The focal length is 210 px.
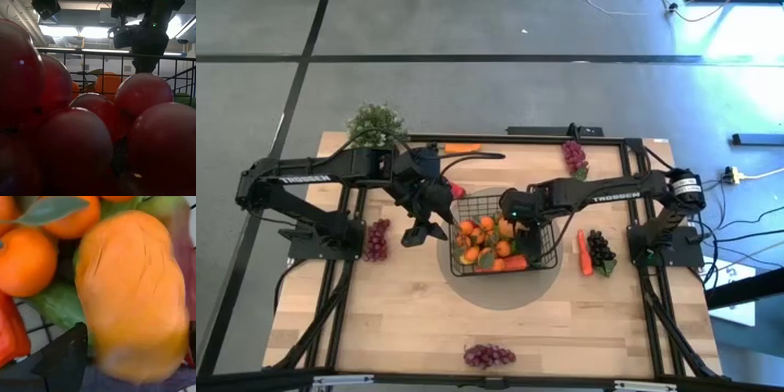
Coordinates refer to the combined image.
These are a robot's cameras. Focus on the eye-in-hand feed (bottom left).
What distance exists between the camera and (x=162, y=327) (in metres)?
0.093

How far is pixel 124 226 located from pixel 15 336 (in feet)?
0.334

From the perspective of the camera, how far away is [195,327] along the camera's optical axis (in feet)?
0.306

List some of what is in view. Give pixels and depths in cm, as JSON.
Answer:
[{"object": "smooth oblong orange fruit", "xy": [132, 293], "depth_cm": 9.5}]

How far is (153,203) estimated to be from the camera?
0.451ft

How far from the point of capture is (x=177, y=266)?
0.103 metres

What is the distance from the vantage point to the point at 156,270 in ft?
0.315

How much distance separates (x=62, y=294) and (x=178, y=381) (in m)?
0.115

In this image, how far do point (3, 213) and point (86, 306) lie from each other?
0.075 m

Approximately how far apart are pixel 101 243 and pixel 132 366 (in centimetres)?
6.3

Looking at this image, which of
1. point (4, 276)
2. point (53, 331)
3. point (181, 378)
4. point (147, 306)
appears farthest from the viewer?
point (53, 331)

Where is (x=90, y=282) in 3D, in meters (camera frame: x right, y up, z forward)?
(-0.003, 0.005, 0.101)

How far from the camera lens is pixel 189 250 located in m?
0.135

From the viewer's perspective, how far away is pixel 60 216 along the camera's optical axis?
0.124 metres

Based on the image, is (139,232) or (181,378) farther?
(181,378)

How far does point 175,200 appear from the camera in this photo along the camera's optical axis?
0.438 feet

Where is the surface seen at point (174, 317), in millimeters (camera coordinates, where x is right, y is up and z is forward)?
(36, -11, 93)

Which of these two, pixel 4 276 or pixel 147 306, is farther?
pixel 4 276
